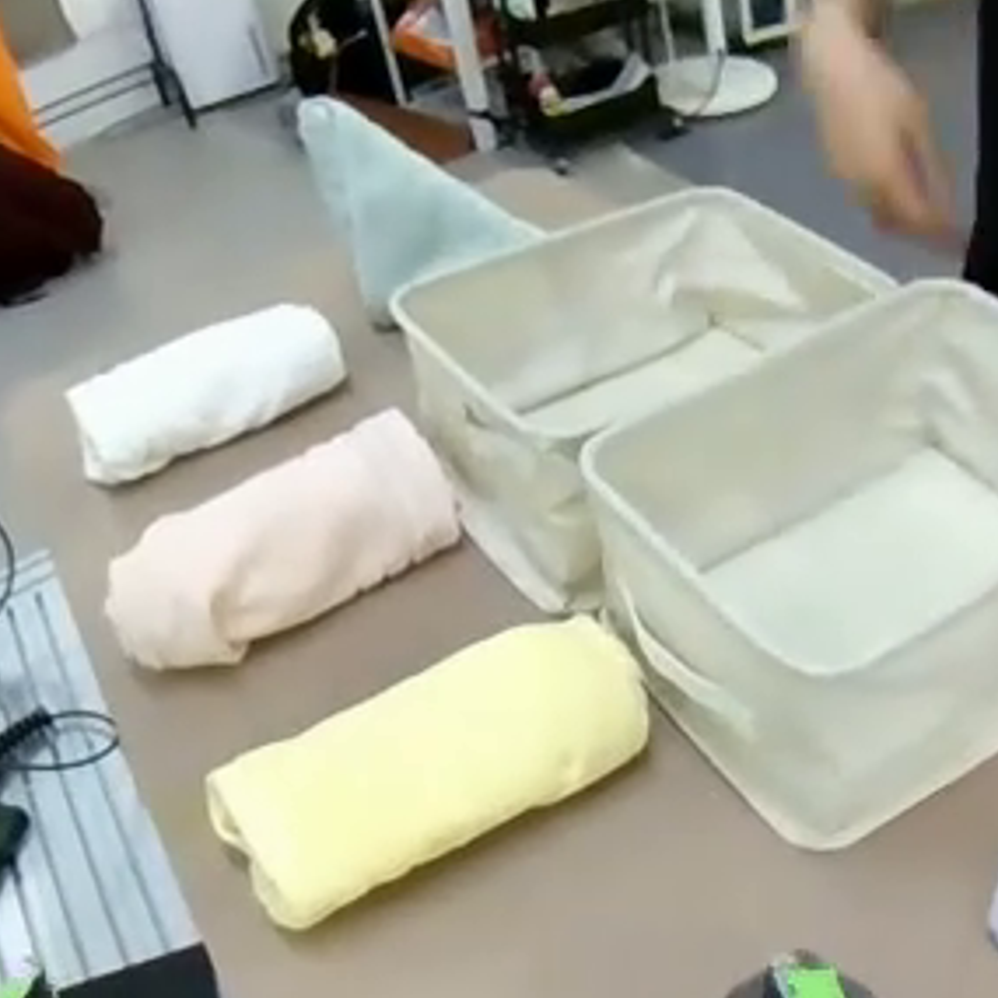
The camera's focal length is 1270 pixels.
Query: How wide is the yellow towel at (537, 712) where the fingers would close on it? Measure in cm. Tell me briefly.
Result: About 8.8 centimetres, judging by the image.
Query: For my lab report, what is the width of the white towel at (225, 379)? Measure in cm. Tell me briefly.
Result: I'd put it at 9.2 centimetres.
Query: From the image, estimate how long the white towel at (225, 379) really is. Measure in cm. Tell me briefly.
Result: It's 21.3 centimetres long.
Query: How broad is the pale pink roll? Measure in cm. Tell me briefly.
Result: The pale pink roll: about 9.5 centimetres.
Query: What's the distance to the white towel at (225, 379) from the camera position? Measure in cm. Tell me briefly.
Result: Around 96.4 centimetres.
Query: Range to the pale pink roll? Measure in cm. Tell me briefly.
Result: The camera is 78.6 centimetres from the pale pink roll.
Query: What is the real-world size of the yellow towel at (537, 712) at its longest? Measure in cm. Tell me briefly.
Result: My estimate is 22.2 centimetres.
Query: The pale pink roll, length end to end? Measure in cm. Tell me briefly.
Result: 22.9 centimetres end to end.
